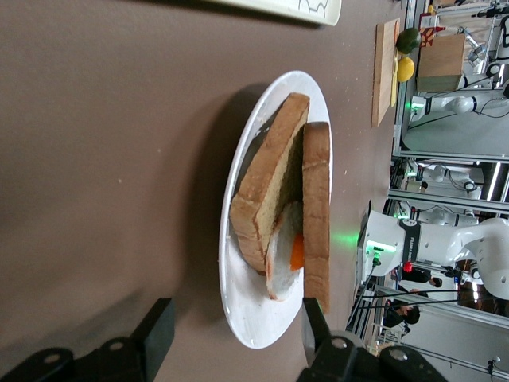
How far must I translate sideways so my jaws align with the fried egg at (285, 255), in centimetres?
Right 3.3 cm.

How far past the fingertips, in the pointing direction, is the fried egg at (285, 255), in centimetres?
About 8.4 cm.

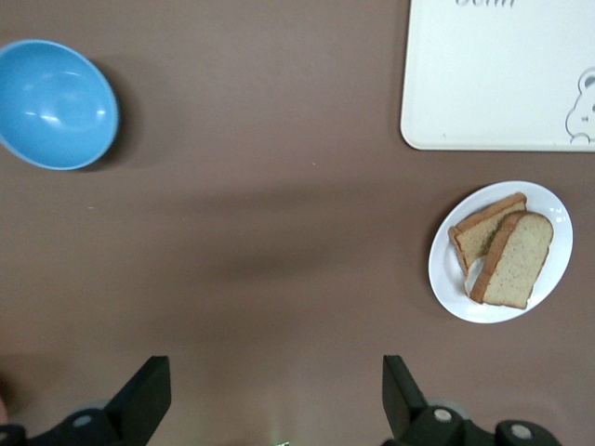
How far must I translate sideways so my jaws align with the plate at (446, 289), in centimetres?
Right 22.8 cm.

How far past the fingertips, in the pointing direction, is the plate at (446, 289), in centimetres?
About 36.7 cm.

